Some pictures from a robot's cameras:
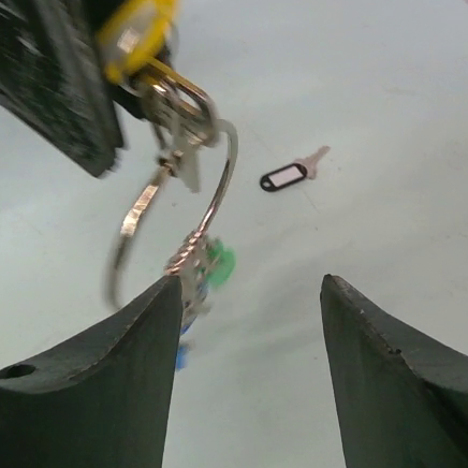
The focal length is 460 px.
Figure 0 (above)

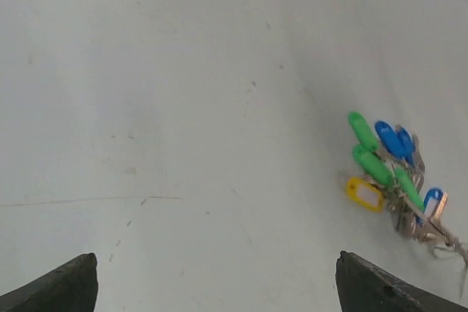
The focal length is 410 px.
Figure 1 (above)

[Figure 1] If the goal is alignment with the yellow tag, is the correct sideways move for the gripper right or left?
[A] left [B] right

B

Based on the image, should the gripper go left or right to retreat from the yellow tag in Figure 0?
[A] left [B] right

B

